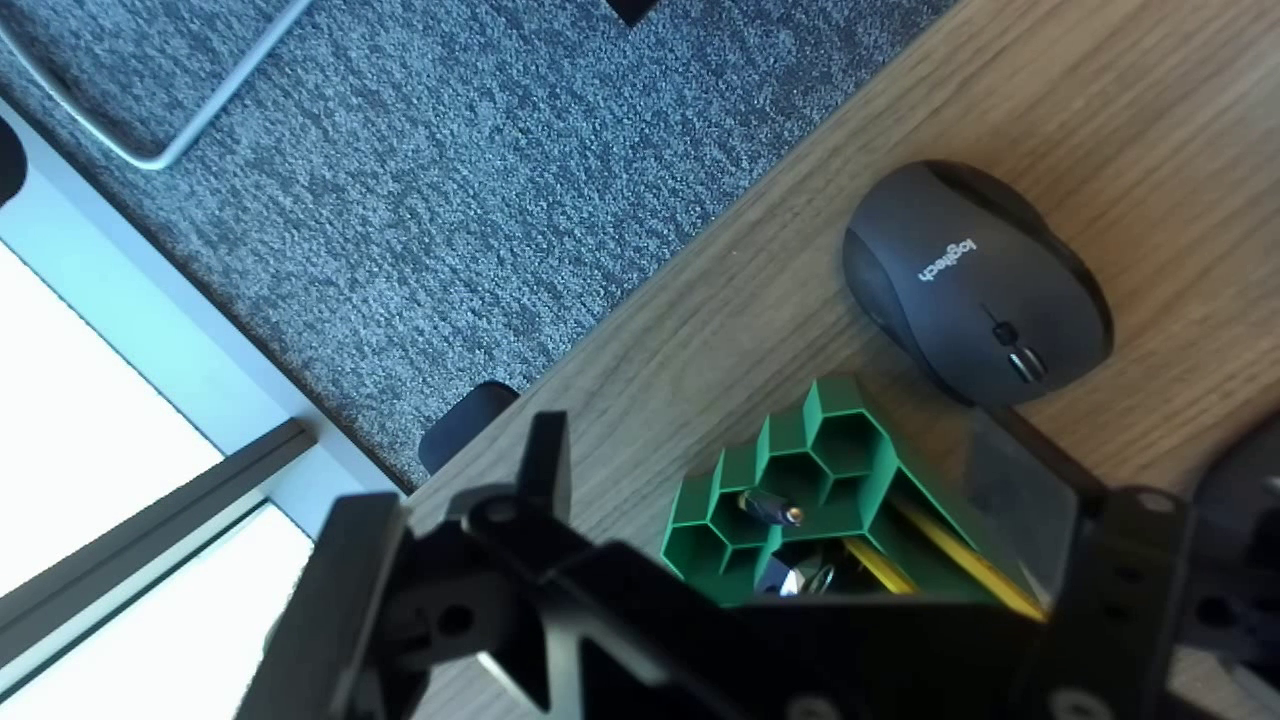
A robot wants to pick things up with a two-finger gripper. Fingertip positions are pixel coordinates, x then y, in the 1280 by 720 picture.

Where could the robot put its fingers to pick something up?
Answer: [[838, 305], [1085, 236]]

